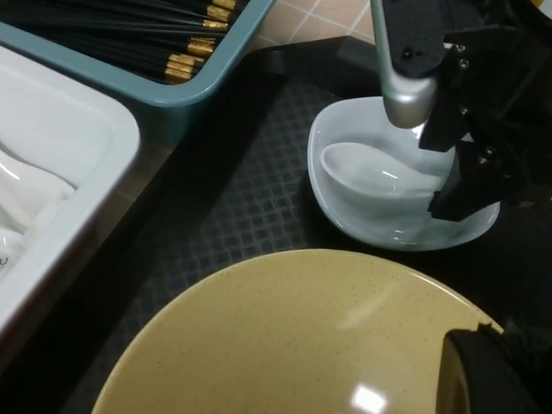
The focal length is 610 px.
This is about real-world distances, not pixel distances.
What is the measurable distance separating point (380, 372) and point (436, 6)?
200 millimetres

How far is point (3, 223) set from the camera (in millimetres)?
411

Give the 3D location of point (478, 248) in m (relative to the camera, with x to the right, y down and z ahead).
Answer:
(0.143, 0.029, 0.437)

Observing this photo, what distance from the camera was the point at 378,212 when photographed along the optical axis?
431mm

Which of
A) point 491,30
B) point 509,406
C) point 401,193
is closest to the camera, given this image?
point 509,406

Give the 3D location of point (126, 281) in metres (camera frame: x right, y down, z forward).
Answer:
(-0.098, 0.049, 0.401)

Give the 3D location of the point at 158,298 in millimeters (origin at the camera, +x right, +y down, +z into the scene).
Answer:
(-76, 60, 397)

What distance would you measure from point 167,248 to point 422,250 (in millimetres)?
172

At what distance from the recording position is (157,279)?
0.40 meters

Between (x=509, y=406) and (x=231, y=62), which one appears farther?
(x=231, y=62)

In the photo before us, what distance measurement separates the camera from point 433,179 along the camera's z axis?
44.8 cm

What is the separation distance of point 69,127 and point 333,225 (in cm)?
18.9

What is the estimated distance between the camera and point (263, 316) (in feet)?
1.13

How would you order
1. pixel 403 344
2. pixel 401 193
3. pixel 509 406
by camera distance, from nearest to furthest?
pixel 509 406 < pixel 403 344 < pixel 401 193

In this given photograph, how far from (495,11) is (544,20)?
2.5cm

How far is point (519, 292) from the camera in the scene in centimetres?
42.0

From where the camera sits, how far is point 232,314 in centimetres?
33.4

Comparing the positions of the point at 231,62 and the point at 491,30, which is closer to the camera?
the point at 491,30

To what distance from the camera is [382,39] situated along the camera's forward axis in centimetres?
29.6

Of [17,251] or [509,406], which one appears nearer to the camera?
[509,406]

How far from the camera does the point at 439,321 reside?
338mm

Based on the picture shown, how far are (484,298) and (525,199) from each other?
105 mm

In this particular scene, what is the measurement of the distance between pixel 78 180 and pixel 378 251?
0.21 m
